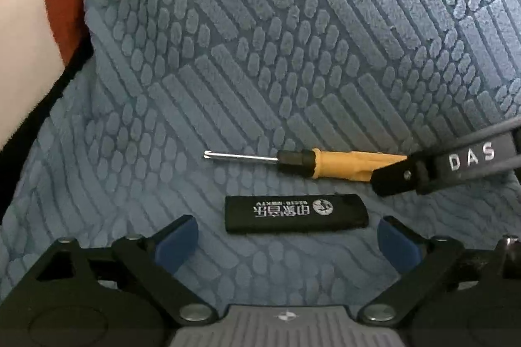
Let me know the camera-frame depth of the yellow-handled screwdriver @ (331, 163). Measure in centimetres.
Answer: Its depth is about 19.6 cm.
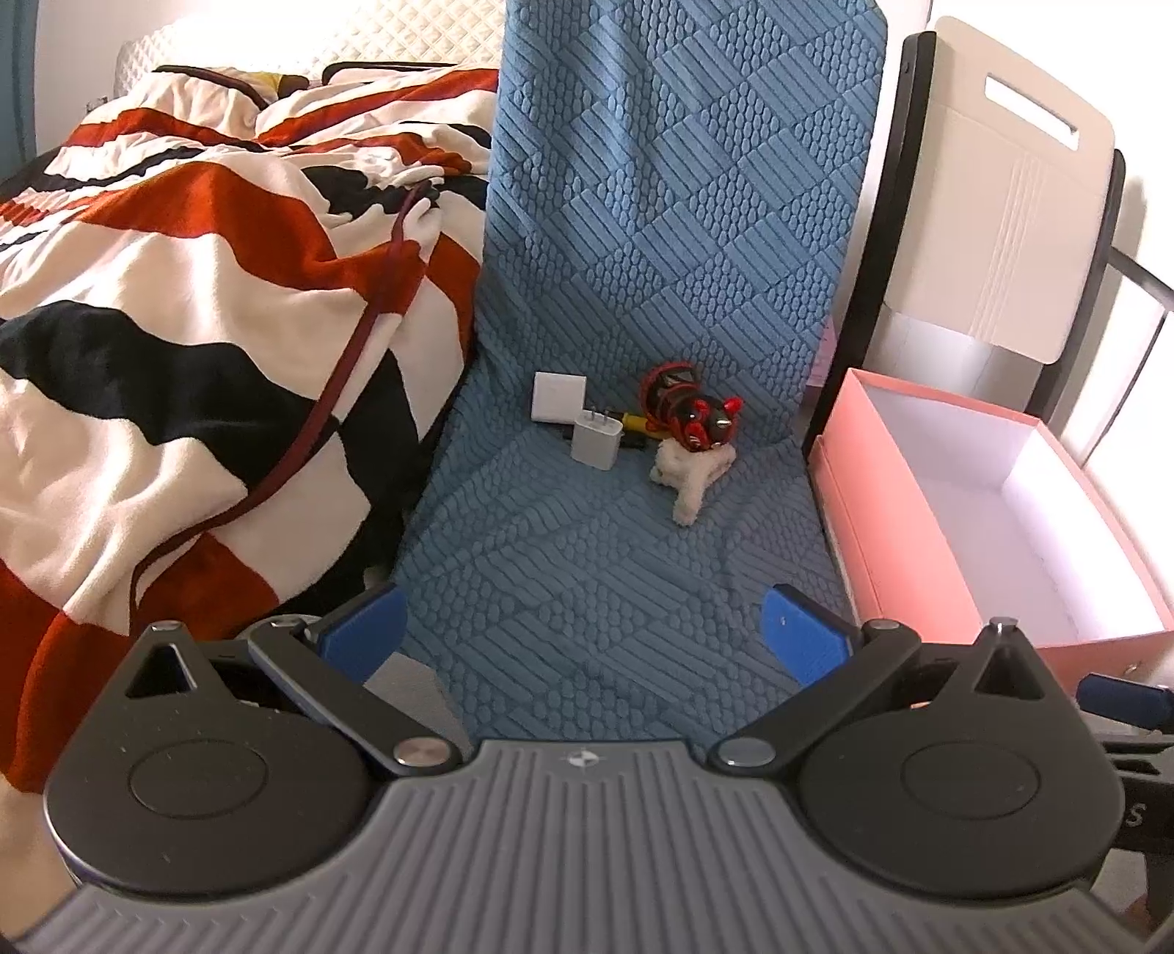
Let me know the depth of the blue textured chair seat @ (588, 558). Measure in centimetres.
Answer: Its depth is about 44.1 cm.
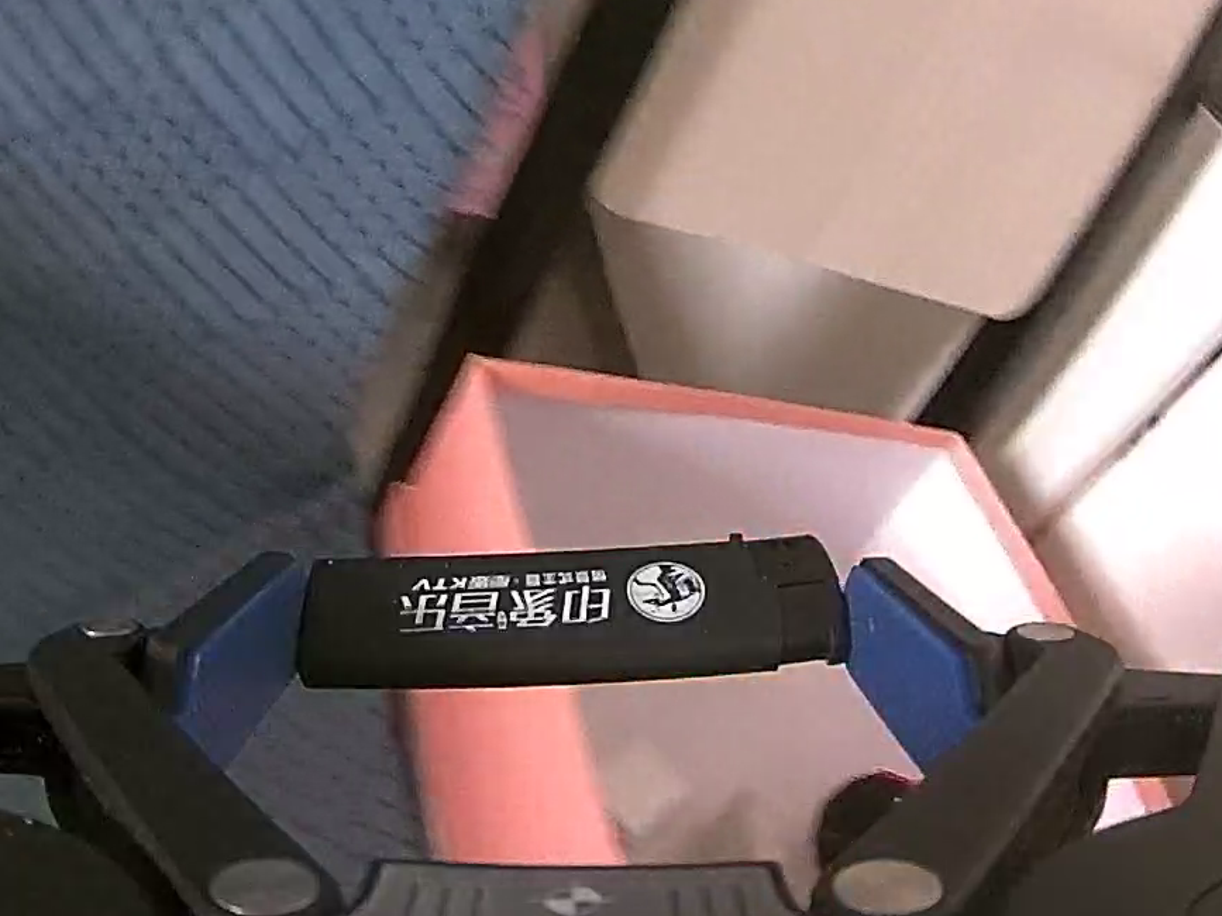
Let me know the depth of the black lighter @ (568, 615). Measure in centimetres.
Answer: Its depth is about 13.2 cm.
